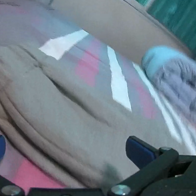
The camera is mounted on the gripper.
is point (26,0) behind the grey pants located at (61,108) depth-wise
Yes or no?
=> Yes.
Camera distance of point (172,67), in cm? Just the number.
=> 91.6
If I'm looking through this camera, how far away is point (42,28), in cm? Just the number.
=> 54.4
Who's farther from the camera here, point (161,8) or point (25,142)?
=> point (161,8)
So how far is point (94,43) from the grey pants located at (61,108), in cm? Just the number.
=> 77.4
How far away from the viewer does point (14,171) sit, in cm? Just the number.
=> 13.2
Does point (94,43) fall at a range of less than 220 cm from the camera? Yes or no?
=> Yes.
